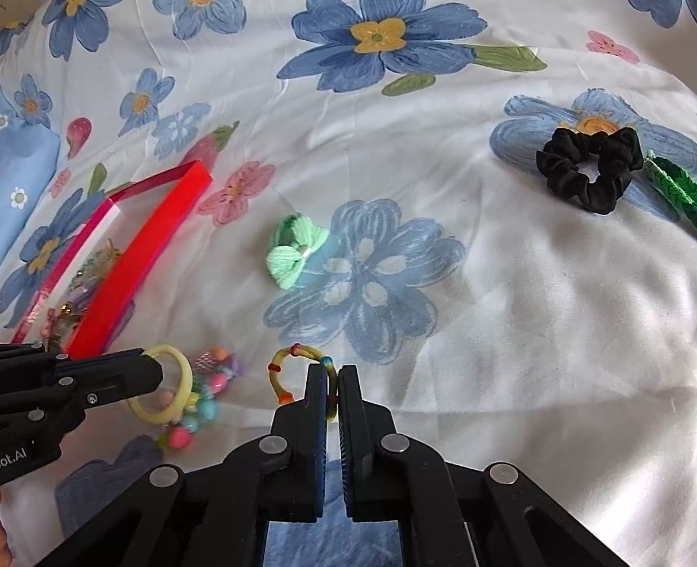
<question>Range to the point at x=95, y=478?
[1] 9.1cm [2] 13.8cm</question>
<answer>[2] 13.8cm</answer>
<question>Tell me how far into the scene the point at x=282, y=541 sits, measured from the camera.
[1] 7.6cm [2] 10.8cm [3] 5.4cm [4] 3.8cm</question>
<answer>[2] 10.8cm</answer>
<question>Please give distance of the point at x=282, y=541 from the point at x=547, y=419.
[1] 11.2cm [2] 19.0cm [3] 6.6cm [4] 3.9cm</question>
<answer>[1] 11.2cm</answer>
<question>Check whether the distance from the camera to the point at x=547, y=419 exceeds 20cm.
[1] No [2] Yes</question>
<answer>[1] No</answer>
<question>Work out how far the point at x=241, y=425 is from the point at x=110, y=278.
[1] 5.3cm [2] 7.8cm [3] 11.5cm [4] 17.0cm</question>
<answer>[4] 17.0cm</answer>
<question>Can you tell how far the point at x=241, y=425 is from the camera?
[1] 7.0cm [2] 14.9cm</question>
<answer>[2] 14.9cm</answer>
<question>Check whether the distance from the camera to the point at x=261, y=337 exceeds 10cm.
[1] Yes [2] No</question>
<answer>[1] Yes</answer>
